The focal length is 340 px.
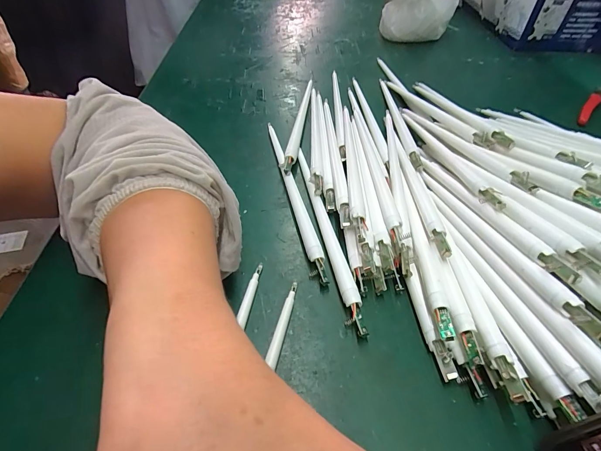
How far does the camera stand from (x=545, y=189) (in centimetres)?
23.2

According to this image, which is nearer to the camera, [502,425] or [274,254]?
[502,425]

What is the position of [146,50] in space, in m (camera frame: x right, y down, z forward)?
(-0.456, -0.519, 1.011)

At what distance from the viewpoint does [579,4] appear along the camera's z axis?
1.650 feet

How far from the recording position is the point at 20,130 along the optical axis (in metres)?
0.195

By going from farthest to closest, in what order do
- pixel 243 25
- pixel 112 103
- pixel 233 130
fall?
pixel 243 25 > pixel 233 130 > pixel 112 103

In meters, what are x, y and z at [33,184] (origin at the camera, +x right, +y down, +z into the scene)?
(-0.160, -0.024, 0.204)

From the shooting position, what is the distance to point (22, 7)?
2.983 ft

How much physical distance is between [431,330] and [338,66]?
1.306 feet

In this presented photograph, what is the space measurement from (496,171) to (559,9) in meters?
0.443

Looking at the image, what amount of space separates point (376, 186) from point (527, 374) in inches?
6.25

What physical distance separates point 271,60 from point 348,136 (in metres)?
0.241

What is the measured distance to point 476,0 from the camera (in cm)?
64.8

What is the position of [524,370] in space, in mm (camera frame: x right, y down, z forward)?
(125, 81, 190)

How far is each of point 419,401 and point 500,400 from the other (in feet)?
0.144

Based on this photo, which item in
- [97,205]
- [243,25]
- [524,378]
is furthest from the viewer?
[243,25]

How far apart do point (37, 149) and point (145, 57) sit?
1008 millimetres

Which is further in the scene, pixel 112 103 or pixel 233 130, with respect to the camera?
pixel 233 130

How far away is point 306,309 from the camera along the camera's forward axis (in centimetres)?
22.3

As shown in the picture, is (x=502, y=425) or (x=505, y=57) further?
(x=505, y=57)

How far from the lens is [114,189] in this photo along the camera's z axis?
0.537ft

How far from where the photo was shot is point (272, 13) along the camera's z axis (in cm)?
64.2

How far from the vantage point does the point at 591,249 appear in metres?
0.185
